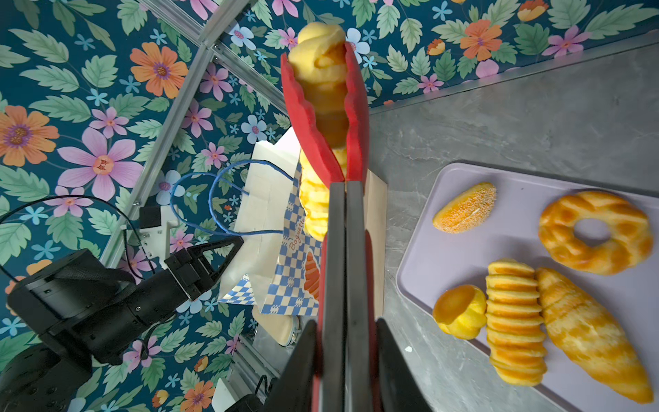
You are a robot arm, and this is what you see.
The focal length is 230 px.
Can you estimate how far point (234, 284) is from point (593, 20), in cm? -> ~70.4 cm
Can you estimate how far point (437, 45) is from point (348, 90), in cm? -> ~48.4 cm
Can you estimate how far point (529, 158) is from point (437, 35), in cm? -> ~28.6 cm
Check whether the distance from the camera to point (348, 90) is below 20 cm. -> Yes
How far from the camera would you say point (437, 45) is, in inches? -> ~19.1 in
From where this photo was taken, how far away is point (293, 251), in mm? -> ~323 mm
